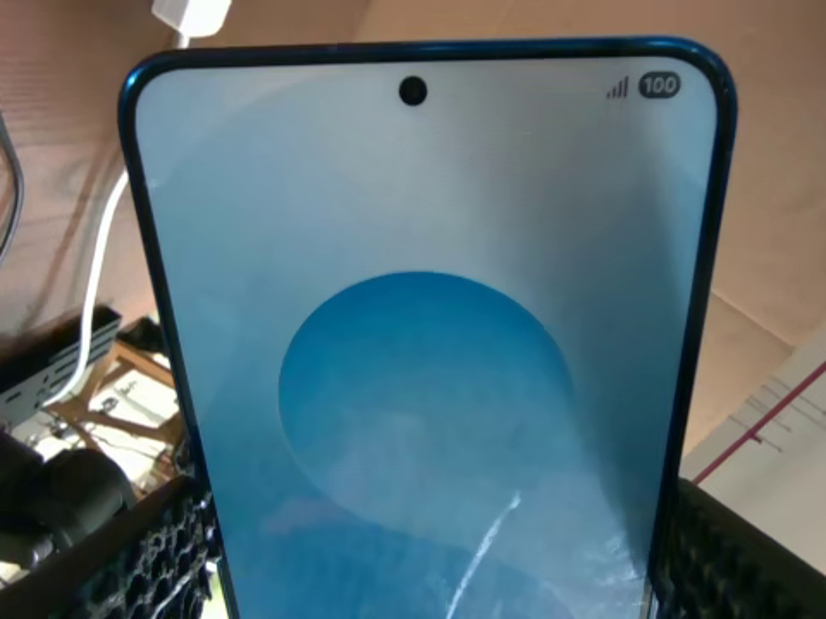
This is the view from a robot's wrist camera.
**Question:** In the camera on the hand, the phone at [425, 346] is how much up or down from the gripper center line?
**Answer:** Up: 31 mm.

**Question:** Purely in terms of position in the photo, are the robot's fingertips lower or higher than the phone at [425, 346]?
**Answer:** Lower.

